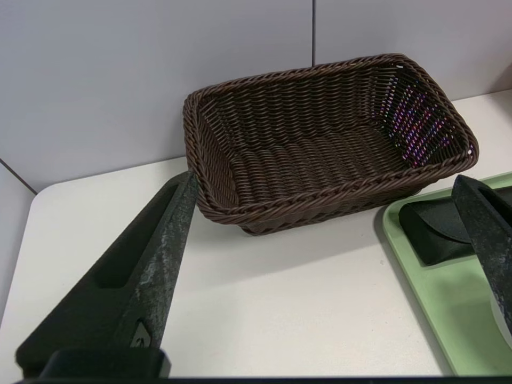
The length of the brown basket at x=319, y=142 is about 29.6 cm.
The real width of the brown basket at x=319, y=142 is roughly 18.8 cm.
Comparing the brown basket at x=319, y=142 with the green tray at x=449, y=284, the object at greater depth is the brown basket.
